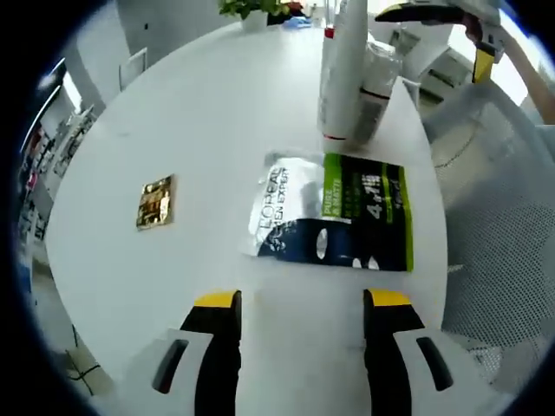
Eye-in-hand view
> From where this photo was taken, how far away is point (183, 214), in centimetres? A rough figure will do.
17 centimetres.
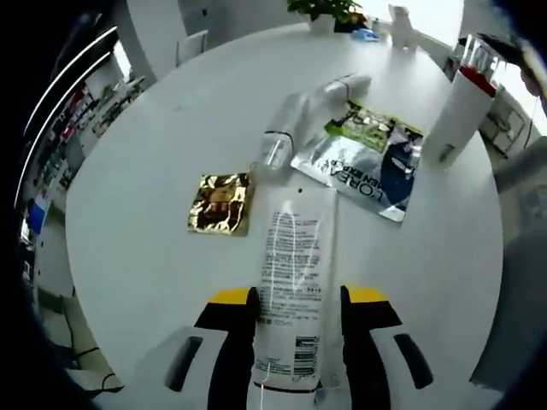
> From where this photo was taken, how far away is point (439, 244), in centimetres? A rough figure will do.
13 centimetres.
